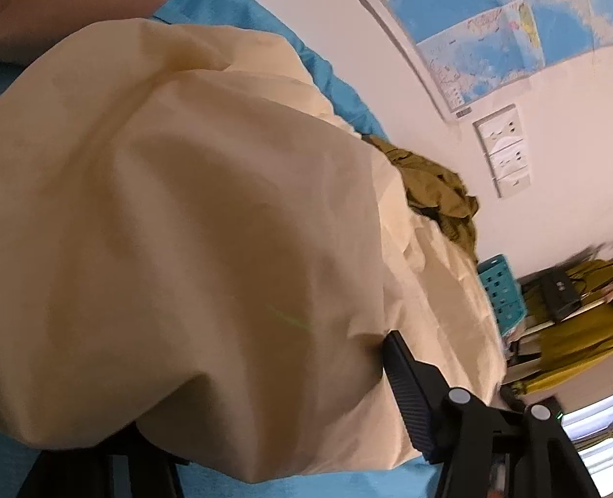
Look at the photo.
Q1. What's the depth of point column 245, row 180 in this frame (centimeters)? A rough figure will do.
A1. 9

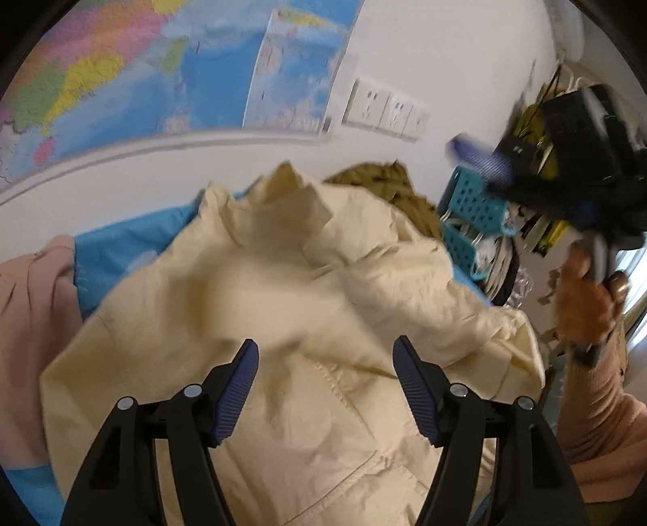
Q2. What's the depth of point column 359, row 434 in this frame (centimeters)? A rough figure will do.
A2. 17

